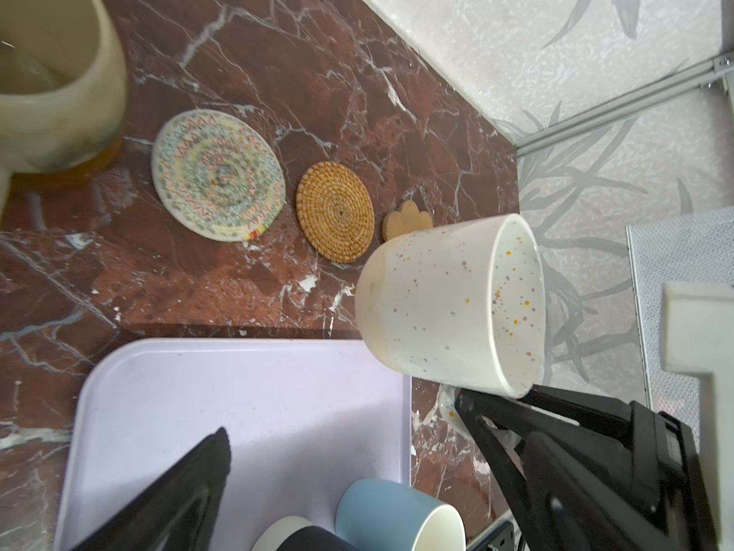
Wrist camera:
The rounded beige cup at (448, 289) closer than 50 millimeters to the fingertips?
Answer: no
how far ahead of the gripper tips is the amber round coaster at (336, 209) along its axis
Measure in millimeters.
Answer: approximately 279 millimeters
what sideways move puts the gripper in line with the amber round coaster at (336, 209) in millimeters?
Answer: left: 40 millimeters
